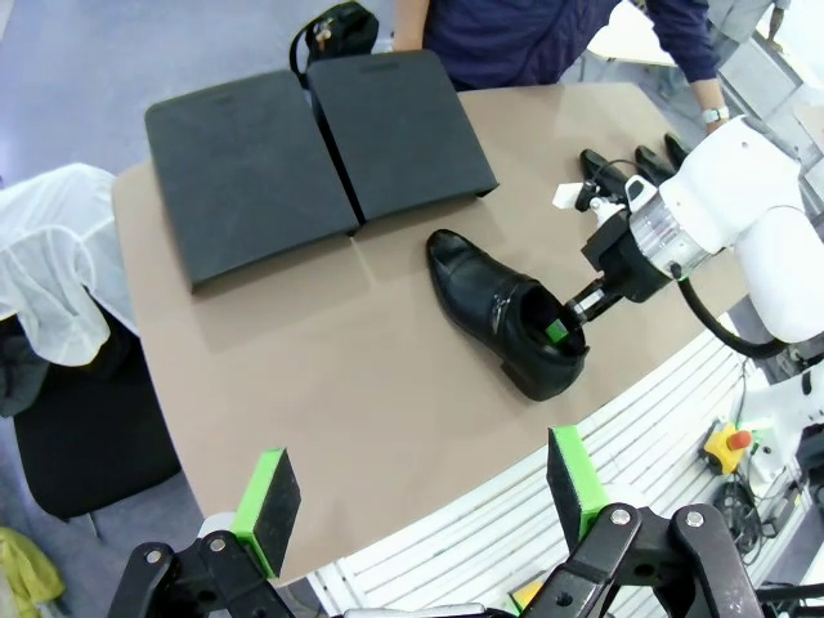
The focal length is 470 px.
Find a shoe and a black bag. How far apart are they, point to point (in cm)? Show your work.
Shoe: at (493, 301), depth ≈ 53.5 cm
Black bag: at (344, 31), depth ≈ 157.7 cm
Difference across the image ≈ 116.9 cm
Depth difference = 157.7 − 53.5 = 104.2 cm
Straight-line distance = √(difference across the image² + depth difference²) = √(116.9² + 104.2²) = 156.6 cm
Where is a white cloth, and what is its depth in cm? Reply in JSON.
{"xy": [58, 234], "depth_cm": 69.4}
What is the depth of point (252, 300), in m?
0.553
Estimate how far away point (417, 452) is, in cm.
53.6
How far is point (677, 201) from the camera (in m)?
0.382
